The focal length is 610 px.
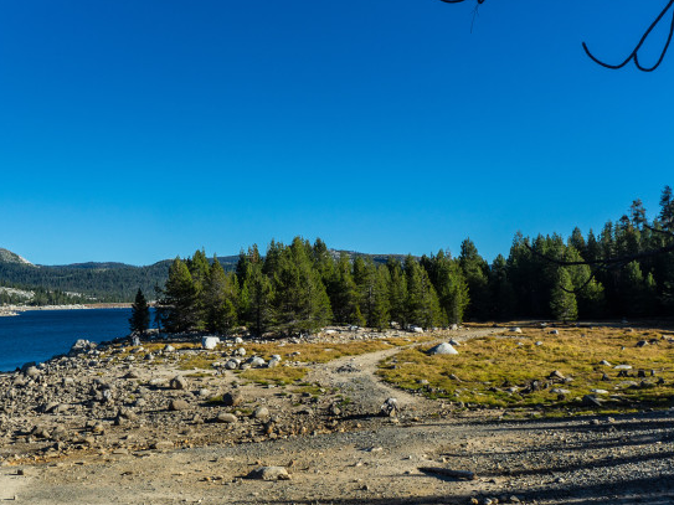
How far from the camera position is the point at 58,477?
51.0ft

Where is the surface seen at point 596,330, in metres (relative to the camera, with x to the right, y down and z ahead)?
(25.36, 7.83, 67.09)

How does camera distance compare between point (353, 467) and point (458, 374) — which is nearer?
point (353, 467)

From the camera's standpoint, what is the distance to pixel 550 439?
723 inches

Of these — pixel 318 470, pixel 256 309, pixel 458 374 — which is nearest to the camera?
pixel 318 470

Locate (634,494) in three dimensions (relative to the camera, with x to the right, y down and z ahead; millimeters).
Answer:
(5505, 4600, 12879)

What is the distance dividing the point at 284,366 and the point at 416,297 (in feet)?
119

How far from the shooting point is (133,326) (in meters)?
58.9

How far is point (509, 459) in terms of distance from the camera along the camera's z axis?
1639 cm

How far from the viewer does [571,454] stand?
16579 mm

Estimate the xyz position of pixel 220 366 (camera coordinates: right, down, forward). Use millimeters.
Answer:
(-6530, 6270, 32845)

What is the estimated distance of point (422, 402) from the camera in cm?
2593

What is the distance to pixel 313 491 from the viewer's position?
1412 centimetres

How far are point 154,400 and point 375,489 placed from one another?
14.2 metres

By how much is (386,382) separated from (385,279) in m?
39.3

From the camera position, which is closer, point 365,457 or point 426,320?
point 365,457

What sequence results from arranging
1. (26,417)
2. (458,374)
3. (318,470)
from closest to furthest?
1. (318,470)
2. (26,417)
3. (458,374)

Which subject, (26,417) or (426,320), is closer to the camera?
(26,417)

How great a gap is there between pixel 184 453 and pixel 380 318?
4616 cm

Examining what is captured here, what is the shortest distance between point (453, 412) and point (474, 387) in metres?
5.35

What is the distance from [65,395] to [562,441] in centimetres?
2067

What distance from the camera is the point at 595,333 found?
6332 centimetres

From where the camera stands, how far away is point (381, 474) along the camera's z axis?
15.5 meters
